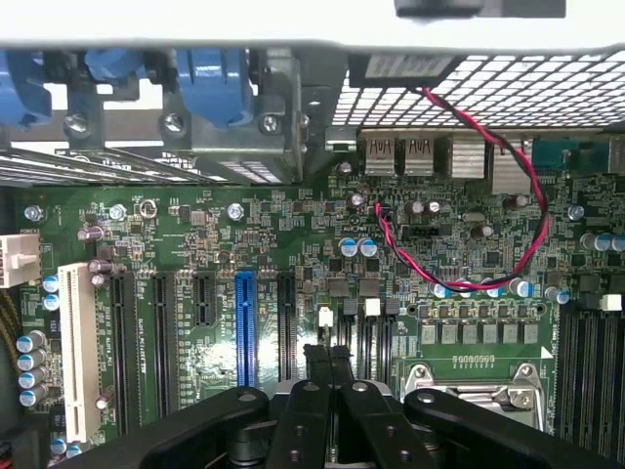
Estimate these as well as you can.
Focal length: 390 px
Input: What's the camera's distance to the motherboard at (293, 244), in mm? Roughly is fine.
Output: 194
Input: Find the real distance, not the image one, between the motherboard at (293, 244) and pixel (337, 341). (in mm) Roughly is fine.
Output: 54
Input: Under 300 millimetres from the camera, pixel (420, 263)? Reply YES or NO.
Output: YES
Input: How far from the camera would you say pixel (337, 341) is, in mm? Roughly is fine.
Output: 196
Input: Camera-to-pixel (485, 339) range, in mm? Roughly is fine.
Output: 192
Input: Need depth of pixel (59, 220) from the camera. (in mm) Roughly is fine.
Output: 191
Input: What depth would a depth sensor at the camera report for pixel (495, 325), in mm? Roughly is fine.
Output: 192
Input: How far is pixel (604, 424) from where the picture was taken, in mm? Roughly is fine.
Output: 201
